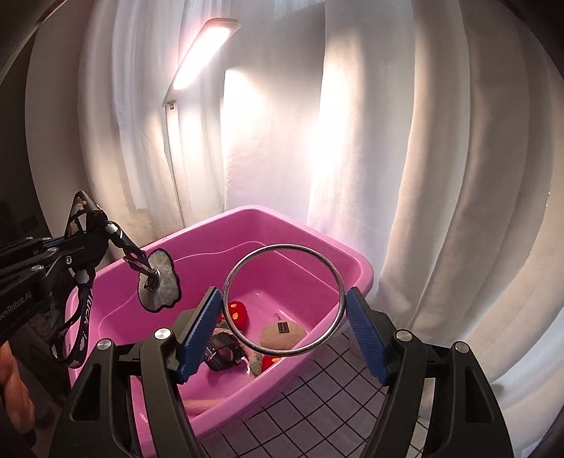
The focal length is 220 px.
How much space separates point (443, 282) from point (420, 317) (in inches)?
2.47

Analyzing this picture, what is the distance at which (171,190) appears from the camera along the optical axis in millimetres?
479

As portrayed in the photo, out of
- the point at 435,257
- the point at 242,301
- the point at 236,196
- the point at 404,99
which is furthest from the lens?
the point at 242,301

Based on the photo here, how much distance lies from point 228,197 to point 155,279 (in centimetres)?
22.1

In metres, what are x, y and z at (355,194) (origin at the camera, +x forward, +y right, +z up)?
(0.219, 0.076, 0.046)

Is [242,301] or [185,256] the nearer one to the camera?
[185,256]

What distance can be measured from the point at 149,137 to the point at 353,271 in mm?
492

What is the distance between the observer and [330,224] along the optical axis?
0.28 m

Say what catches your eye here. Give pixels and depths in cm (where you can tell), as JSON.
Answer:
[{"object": "silver metal bangle", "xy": [284, 246]}, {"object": "beige felt charm", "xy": [282, 331], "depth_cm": 30.6}, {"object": "black watch", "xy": [224, 352], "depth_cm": 26.9}, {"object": "grey cloud-shaped charm", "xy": [160, 282], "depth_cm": 17.9}, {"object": "checkered cloth", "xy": [317, 405], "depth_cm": 24.4}]

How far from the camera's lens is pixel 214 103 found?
17.52 inches

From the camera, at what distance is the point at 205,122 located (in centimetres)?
46.1

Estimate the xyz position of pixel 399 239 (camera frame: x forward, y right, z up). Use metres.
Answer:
(0.200, 0.118, -0.001)

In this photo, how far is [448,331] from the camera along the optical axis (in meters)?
0.19

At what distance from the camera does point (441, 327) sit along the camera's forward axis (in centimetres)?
19.5

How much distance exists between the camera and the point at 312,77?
0.25m

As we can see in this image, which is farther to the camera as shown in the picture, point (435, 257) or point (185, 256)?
point (185, 256)

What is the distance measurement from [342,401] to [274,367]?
20.8 cm

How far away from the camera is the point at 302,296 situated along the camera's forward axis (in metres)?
0.33
